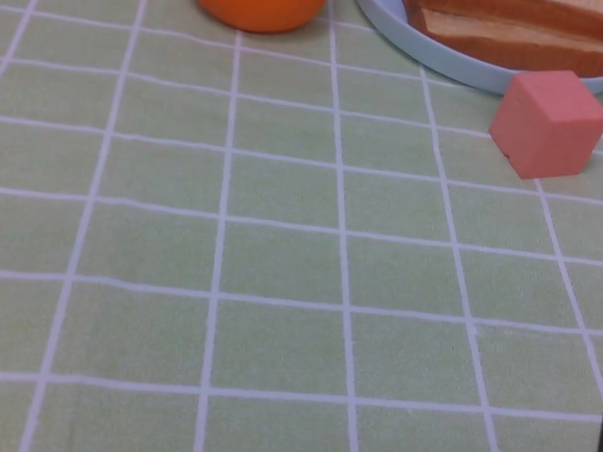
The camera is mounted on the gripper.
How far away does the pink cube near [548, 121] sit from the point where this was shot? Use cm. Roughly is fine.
Somewhere near 33 centimeters.
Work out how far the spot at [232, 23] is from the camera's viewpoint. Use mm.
Around 384 millimeters.
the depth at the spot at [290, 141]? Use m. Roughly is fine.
The depth is 0.34 meters.
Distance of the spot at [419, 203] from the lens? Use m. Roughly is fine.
Somewhere near 0.32 meters.
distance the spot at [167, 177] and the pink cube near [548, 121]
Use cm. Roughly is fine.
Roughly 17 centimeters in a straight line.
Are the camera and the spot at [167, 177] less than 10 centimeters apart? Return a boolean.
False
